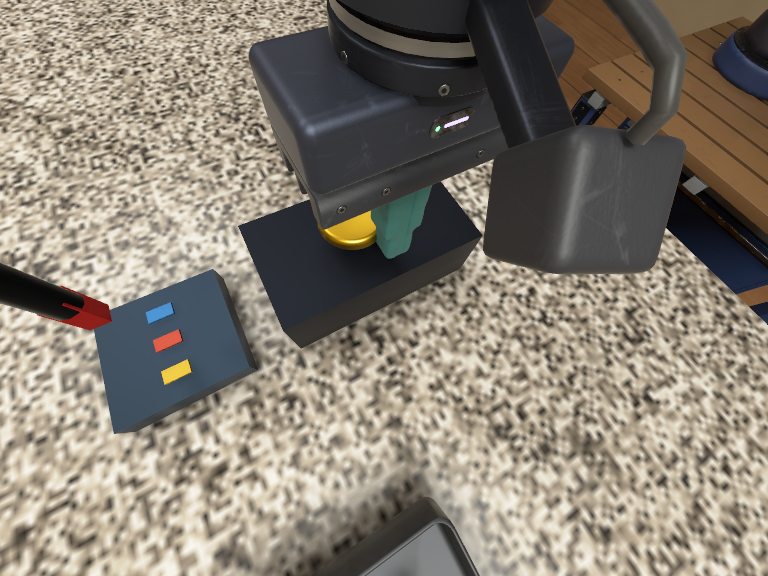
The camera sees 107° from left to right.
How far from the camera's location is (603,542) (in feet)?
0.723

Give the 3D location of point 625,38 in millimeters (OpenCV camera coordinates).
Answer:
(1903, -1966, 2252)

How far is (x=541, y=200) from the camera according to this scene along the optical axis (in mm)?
49

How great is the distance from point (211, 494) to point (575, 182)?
291mm

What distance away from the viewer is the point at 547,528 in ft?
0.726

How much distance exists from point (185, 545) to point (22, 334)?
0.232 meters

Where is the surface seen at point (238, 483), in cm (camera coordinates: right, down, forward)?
(-11.2, 15.0, 22.0)

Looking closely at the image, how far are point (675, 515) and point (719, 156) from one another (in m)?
0.621

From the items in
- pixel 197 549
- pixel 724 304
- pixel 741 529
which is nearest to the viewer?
pixel 197 549

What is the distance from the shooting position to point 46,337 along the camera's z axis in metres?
0.251

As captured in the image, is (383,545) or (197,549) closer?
(383,545)

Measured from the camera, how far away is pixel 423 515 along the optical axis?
0.190 metres

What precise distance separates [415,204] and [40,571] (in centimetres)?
34.8

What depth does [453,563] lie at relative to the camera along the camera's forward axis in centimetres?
20.7

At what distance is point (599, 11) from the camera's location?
2.392 meters

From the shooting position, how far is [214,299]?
0.827 feet

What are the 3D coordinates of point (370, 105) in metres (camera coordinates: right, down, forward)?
(-0.004, -0.054, 0.084)

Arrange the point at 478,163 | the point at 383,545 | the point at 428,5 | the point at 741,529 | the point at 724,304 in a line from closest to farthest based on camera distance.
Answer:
the point at 428,5 → the point at 478,163 → the point at 383,545 → the point at 741,529 → the point at 724,304

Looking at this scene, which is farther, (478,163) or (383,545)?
(383,545)

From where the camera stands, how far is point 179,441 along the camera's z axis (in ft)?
0.747

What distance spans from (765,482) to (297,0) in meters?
0.848

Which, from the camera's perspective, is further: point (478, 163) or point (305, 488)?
point (305, 488)

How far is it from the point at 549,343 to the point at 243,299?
0.301 meters
